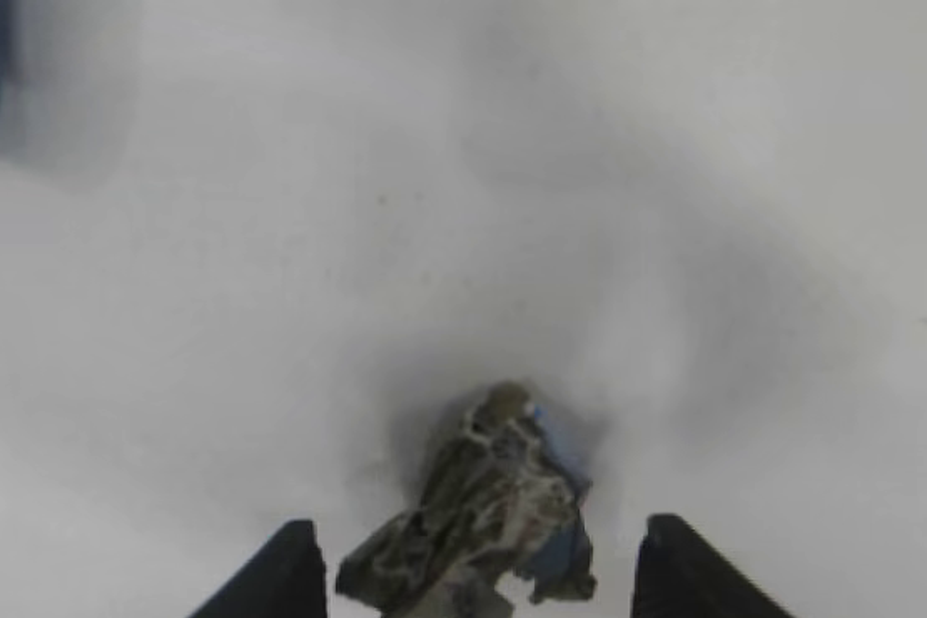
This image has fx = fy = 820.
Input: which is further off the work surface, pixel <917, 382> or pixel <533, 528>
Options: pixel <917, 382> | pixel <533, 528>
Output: pixel <533, 528>
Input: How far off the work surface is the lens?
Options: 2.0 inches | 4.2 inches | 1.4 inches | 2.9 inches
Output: 4.2 inches
